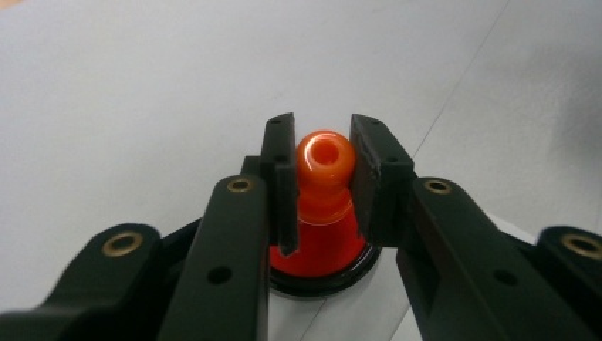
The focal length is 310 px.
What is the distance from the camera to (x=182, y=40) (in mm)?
212

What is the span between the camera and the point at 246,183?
0.239 ft

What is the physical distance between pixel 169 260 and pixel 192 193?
9.0 centimetres

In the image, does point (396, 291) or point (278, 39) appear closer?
point (396, 291)

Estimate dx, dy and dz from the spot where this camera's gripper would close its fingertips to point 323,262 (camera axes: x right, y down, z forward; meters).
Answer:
(0.004, 0.041, 0.015)

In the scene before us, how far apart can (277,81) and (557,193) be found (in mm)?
169

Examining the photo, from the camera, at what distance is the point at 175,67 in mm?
196

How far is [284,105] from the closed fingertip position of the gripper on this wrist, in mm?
85

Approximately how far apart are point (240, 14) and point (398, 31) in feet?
0.40

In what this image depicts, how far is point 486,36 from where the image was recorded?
23.8 cm

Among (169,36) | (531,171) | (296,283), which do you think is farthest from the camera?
(169,36)

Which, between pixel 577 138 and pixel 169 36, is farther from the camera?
pixel 169 36

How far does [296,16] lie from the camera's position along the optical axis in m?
0.24

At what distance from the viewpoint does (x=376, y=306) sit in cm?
12.6

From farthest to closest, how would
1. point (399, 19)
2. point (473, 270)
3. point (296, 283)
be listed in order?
point (399, 19), point (296, 283), point (473, 270)

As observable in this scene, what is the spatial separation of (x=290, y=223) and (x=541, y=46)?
26.9 cm

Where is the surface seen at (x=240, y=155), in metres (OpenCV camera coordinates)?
(-0.032, -0.008, 0.163)

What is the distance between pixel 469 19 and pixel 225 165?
0.764 feet

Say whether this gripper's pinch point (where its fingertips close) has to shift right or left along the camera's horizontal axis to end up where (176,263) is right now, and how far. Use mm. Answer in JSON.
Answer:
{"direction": "left", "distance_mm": 31}

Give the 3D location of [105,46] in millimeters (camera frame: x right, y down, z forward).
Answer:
(-130, -83, 203)

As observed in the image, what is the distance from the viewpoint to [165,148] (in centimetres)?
16.2

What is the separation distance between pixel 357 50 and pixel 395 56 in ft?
0.09

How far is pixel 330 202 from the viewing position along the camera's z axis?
98 millimetres

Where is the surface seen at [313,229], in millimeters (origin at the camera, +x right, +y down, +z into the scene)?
(5, 25, 129)

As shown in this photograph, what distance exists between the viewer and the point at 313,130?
0.17 m

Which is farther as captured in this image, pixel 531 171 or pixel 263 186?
pixel 531 171

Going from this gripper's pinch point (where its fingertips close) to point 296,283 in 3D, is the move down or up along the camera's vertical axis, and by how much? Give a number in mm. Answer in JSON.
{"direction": "down", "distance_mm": 47}
